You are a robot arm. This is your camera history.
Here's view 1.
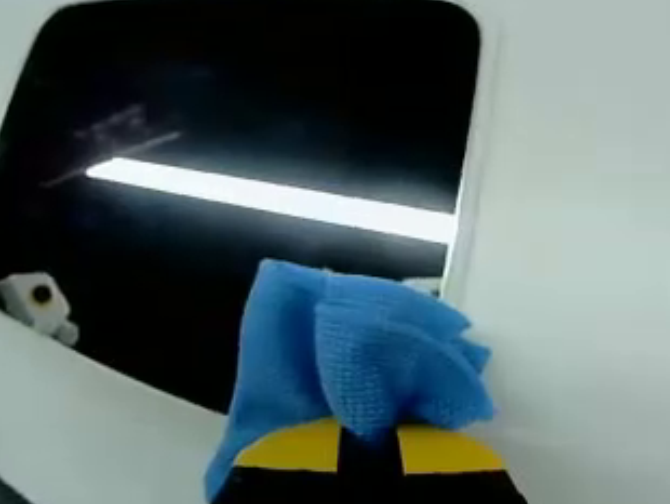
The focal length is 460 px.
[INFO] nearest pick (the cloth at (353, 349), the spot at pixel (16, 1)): The cloth at (353, 349).
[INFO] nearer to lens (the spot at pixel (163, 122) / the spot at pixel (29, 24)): The spot at pixel (163, 122).
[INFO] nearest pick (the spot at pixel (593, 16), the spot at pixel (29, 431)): The spot at pixel (593, 16).
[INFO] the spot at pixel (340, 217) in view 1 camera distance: 14.4 cm.
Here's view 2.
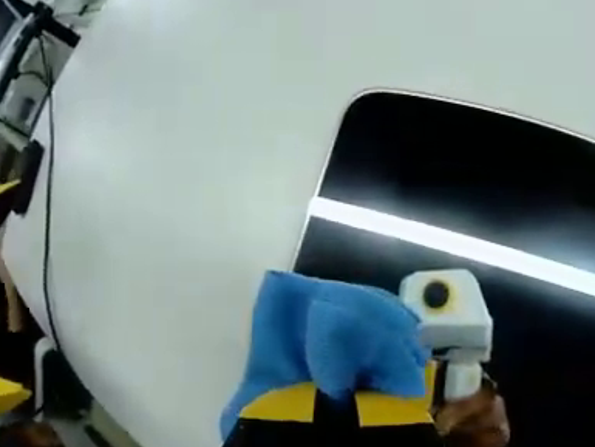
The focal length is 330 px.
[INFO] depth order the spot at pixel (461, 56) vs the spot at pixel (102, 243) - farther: The spot at pixel (102, 243).
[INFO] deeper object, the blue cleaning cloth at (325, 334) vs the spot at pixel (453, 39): The spot at pixel (453, 39).
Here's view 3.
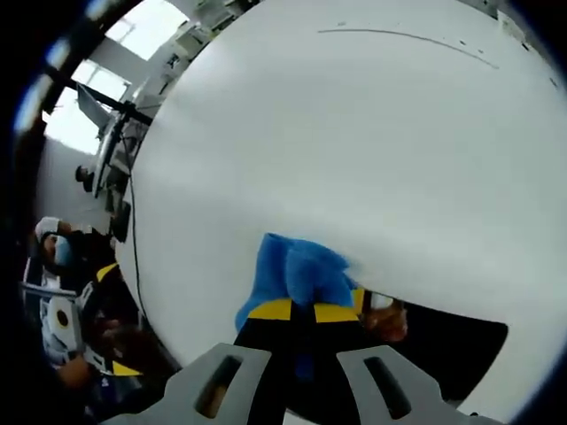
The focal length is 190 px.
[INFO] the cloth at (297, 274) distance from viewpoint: 10.3 cm.
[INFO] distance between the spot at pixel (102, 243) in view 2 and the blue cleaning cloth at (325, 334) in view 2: 20.2 cm.
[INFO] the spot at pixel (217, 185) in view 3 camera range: 19.4 cm.
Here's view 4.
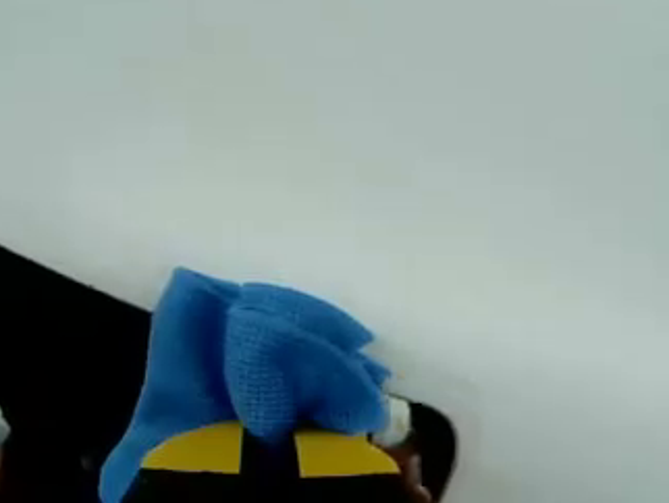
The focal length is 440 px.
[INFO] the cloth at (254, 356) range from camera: 10.4 cm.
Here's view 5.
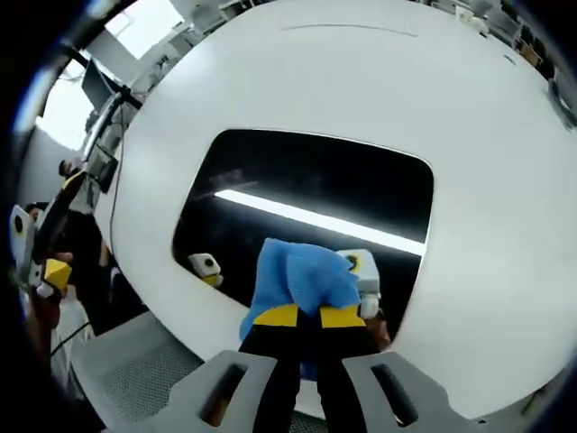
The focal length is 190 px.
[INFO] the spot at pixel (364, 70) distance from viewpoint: 17.5 cm.
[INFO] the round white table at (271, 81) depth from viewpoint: 20.5 cm.
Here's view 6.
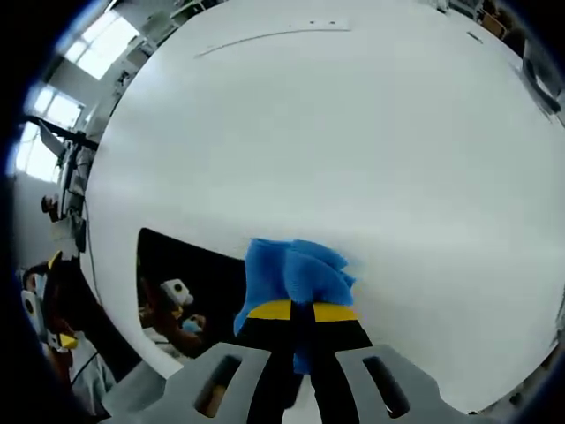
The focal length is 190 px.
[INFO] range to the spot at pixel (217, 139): 17.3 cm.
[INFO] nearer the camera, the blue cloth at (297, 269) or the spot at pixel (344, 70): The blue cloth at (297, 269).
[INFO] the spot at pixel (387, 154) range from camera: 13.5 cm.
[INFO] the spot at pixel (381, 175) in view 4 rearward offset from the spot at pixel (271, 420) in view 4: 4.7 cm.
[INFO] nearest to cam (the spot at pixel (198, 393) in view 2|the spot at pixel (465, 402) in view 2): The spot at pixel (465, 402) in view 2.
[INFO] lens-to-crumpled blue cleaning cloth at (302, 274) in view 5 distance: 10.3 cm.
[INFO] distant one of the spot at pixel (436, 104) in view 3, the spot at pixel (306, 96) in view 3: The spot at pixel (306, 96) in view 3.
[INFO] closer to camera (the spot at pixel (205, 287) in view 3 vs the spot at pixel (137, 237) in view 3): The spot at pixel (205, 287) in view 3.
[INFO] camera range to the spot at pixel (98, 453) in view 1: 15.7 cm.
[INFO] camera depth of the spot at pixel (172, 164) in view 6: 18.4 cm.
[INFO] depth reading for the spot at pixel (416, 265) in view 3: 11.0 cm.
